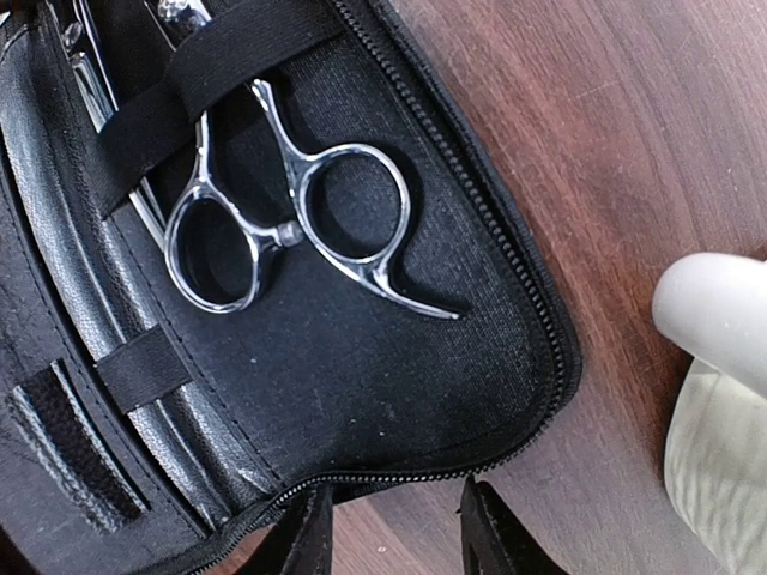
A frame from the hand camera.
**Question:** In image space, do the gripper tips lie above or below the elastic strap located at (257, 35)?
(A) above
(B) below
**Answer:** B

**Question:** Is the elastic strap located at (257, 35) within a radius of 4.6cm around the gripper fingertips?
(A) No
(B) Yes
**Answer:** A

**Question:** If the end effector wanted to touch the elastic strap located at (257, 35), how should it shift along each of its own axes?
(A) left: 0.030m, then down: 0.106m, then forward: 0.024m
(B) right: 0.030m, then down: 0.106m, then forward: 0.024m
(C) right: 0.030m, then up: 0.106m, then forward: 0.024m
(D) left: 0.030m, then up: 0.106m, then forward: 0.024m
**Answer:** D

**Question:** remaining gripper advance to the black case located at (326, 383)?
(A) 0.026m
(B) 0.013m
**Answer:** B

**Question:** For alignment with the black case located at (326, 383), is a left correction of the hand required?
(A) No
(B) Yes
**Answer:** B

